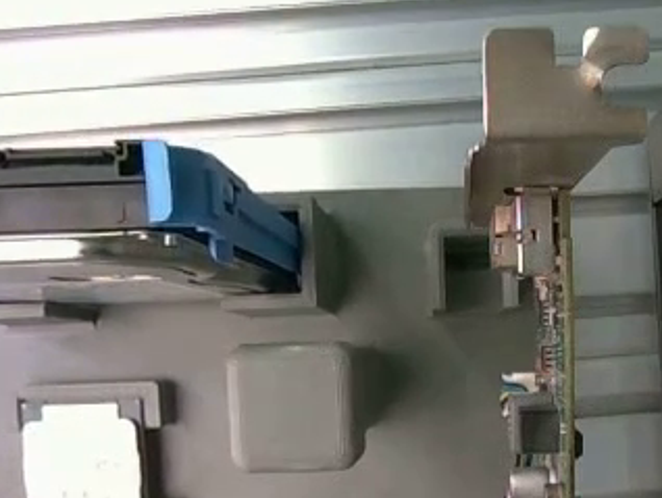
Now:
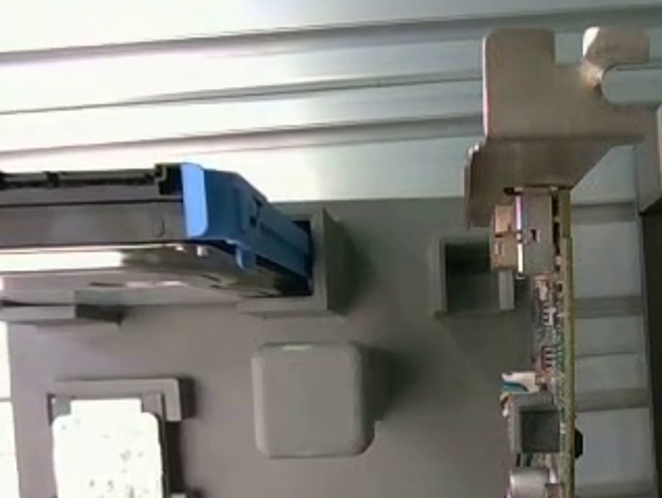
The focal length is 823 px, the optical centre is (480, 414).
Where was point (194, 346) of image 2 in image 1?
[175, 347]
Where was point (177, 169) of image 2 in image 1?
[139, 147]
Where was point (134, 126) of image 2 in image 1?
[111, 111]
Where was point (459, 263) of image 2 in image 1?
[459, 258]
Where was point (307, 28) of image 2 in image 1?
[303, 5]
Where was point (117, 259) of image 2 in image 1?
[75, 249]
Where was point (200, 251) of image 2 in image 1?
[169, 240]
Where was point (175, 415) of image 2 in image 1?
[155, 421]
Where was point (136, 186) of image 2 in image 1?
[94, 166]
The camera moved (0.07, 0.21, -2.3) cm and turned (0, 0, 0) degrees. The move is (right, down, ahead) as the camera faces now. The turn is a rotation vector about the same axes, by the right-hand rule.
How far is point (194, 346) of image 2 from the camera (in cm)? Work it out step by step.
In image 1: (175, 347)
Lens distortion: small
Without the rotation = (175, 347) rotated by (0, 0, 0) degrees = (175, 347)
Shift in x = 175 - 194 = -19 px
Pixels from centre = 175 - 480 = -305 px
Depth = (focal length * move right - pixels from centre * move ahead) / shift = (823 * 0.07 - (-305) * (-2.3)) / (-19) = (57.61 - 701.5) / (-19) = -643.89 / (-19) = 33.9 cm
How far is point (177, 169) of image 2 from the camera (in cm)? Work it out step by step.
In image 1: (139, 147)
Lens distortion: small
Without the rotation = (139, 147) rotated by (0, 0, 0) degrees = (139, 147)
Shift in x = 139 - 177 = -38 px
Pixels from centre = 139 - 480 = -341 px
Depth = (focal length * move right - pixels from centre * move ahead) / shift = (823 * 0.07 - (-341) * (-2.3)) / (-38) = (57.61 - 784.3) / (-38) = -726.69 / (-38) = 19.1 cm
